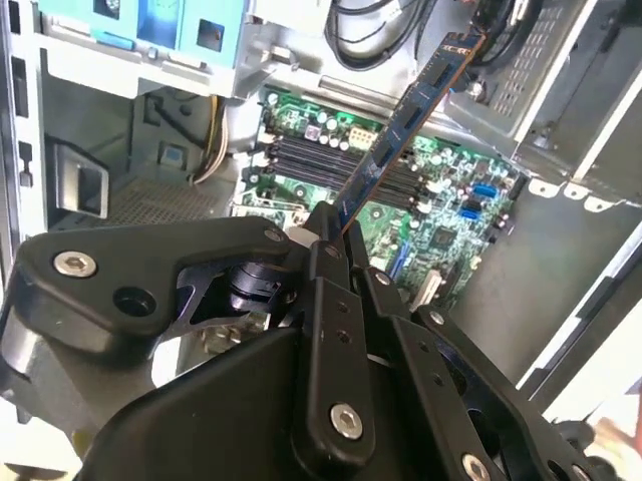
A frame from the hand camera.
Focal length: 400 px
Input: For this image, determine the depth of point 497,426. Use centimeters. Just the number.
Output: 9.2
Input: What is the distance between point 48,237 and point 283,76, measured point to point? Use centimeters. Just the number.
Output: 28.9
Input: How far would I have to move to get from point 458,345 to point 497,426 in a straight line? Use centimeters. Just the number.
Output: 2.2
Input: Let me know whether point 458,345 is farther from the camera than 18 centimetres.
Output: no
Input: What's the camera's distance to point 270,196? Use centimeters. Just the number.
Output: 36.2
